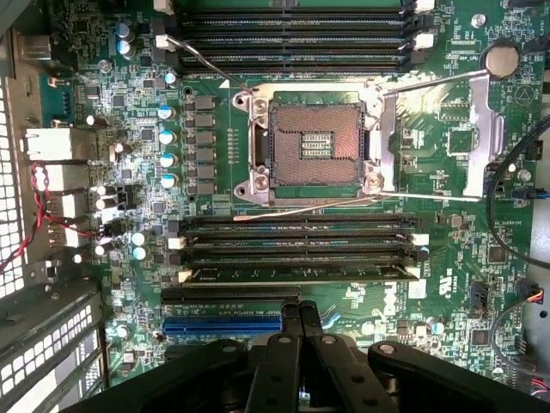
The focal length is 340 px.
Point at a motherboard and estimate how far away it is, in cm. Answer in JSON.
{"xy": [321, 178], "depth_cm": 21.3}
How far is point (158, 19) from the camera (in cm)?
19.9
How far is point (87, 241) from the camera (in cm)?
21.7
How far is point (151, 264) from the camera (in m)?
0.221
